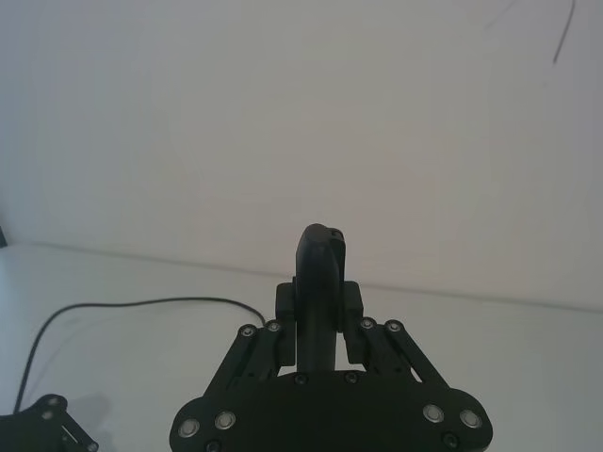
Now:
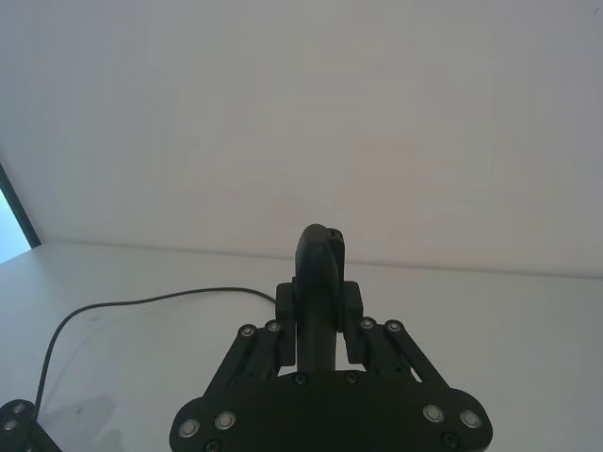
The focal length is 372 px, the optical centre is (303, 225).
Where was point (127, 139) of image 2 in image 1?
[127, 147]
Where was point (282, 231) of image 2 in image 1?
[268, 248]
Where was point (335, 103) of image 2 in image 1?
[333, 137]
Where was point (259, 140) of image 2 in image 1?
[258, 162]
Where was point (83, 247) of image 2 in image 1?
[64, 247]
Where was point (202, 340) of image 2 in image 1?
[190, 345]
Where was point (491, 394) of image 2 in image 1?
hidden
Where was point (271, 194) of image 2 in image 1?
[263, 213]
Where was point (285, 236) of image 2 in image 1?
[270, 254]
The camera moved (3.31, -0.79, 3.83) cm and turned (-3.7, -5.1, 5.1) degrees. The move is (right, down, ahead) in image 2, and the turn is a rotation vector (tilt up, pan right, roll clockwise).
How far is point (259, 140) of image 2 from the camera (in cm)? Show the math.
Same point in image 1: (258, 162)
Lens distortion: small
Without the rotation = (258, 162) rotated by (3.7, 5.1, -5.1) degrees = (284, 140)
Shift in x = 284 - 259 = 25 px
Pixels from centre = 284 - 303 = -19 px
Depth = (focal length · move right - pixels from centre · move ahead) / shift = (372 · 3.31 - (-19) · 3.83) / 25 = (1231.32 - (-72.77)) / 25 = 1304.09 / 25 = 52.2 cm
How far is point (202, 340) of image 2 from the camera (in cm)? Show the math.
Same point in image 1: (190, 345)
Lens distortion: small
Without the rotation = (190, 345) rotated by (3.7, 5.1, -5.1) degrees = (237, 324)
Shift in x = 237 - 202 = 35 px
Pixels from centre = 237 - 303 = -66 px
Depth = (focal length · move right - pixels from centre · move ahead) / shift = (372 · 3.31 - (-66) · 3.83) / 35 = (1231.32 - (-252.78)) / 35 = 1484.1 / 35 = 42.4 cm
